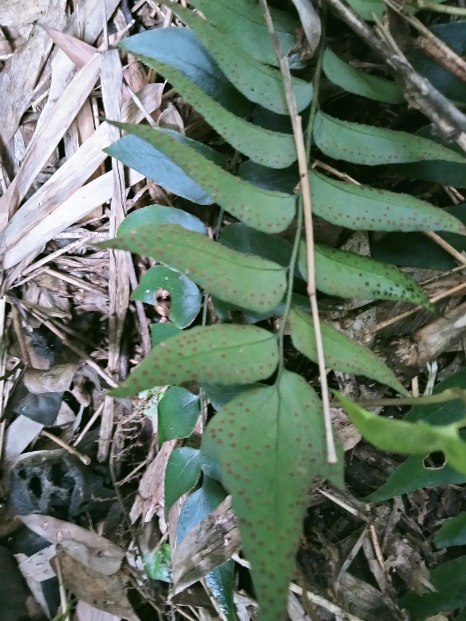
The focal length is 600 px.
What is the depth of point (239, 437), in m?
0.309
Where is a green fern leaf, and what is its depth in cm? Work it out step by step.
Pixel: (209, 264)
Edges: (118, 232), (283, 293)
Span in the image = √((283 - 118)² + (293 - 232)²) = 176 px
Real span ≈ 9.3 cm
Depth = focal length · real span / span in the image = 600 · 9.3 / 176 = 31.7 cm
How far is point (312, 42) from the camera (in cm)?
36.4
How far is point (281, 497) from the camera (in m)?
0.299
